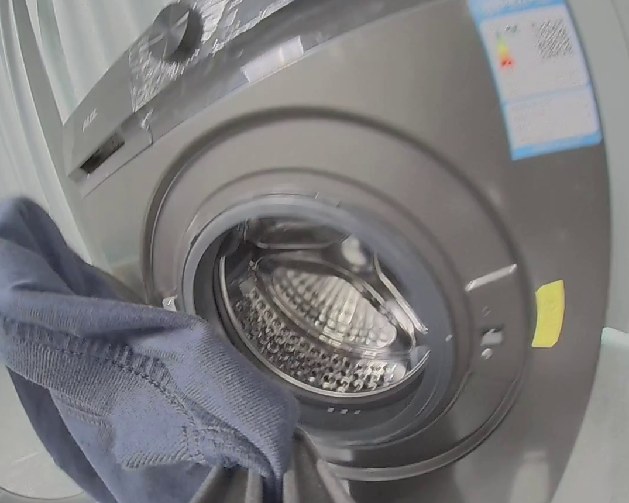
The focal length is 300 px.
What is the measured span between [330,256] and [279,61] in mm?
419

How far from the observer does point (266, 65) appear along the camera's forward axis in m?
0.22

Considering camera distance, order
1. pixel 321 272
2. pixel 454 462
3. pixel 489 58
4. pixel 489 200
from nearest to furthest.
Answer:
1. pixel 489 58
2. pixel 489 200
3. pixel 454 462
4. pixel 321 272

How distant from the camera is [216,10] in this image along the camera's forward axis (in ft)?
0.69

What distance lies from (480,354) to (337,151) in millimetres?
211

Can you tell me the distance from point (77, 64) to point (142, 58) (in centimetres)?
115.3

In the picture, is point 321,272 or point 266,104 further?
point 321,272

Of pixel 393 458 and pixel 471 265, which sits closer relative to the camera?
pixel 471 265

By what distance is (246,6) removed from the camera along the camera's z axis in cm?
20.1

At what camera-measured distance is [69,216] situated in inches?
44.45

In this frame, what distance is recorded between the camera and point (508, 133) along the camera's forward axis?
0.18 m

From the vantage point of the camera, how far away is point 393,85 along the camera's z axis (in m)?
0.20

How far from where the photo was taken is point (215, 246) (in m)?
0.34

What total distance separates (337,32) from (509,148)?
0.14 m

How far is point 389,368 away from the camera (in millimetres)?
593

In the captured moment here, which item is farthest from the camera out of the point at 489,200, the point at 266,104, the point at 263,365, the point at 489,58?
the point at 263,365

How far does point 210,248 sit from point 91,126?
23.2cm

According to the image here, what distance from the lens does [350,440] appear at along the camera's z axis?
1.113 feet

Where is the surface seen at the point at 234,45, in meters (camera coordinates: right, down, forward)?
(-0.060, -0.171, 0.217)

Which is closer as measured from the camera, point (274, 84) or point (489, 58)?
point (489, 58)

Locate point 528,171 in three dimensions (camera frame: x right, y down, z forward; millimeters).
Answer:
(147, -55, 186)

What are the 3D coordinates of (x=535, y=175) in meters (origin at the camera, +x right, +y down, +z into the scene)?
(0.151, -0.052, 0.185)

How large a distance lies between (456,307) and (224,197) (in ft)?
0.78
